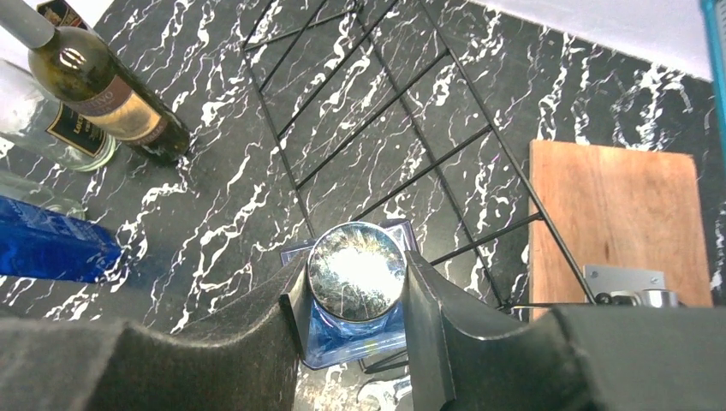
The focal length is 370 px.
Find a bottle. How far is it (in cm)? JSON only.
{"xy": [79, 70], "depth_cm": 35.0}
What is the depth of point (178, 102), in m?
0.561
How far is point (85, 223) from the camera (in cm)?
47.2
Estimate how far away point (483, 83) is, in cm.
55.9
